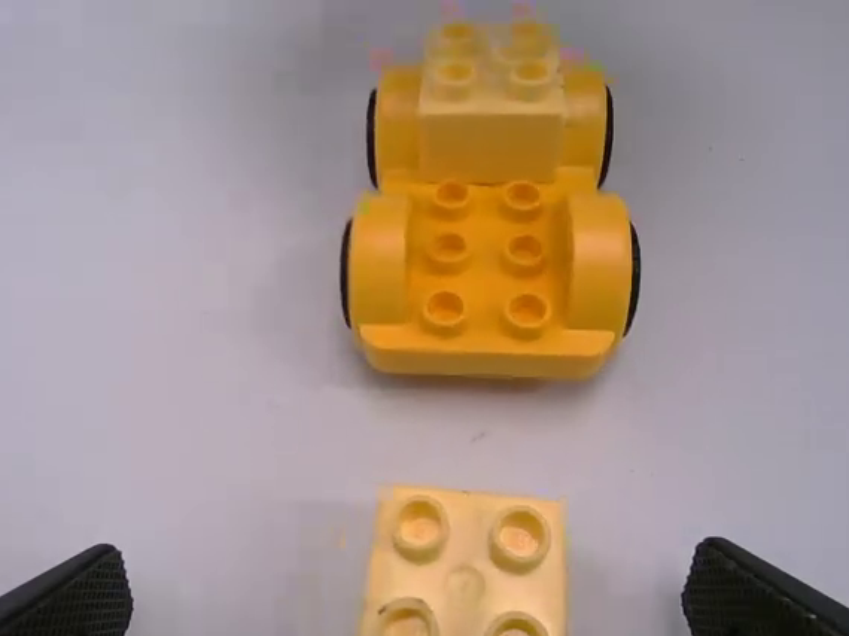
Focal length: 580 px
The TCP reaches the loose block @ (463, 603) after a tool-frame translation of 0.3 inches to the right, 0.1 inches down and 0.2 inches back.
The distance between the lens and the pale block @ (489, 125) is 5.0 inches.
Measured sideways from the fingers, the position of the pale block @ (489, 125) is 0.7 inches to the right.
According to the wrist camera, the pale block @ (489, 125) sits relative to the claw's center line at 2.5 inches up.
